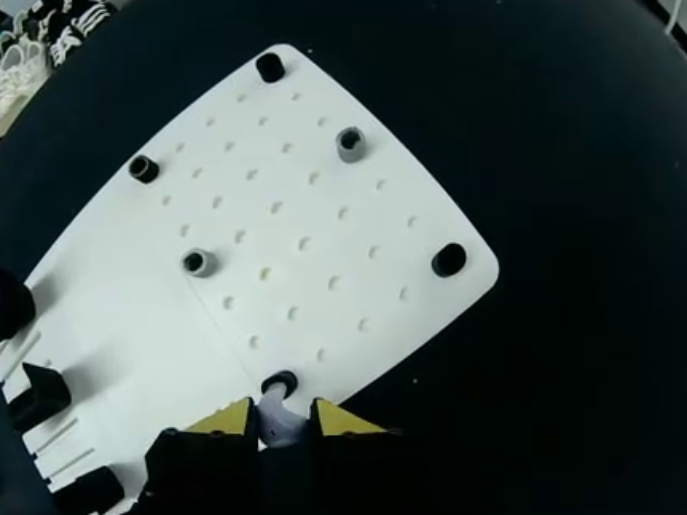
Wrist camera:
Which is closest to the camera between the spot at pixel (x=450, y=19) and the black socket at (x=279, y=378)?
black socket at (x=279, y=378)
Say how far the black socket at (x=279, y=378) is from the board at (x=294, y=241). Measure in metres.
0.055
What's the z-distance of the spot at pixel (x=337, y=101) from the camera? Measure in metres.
0.145
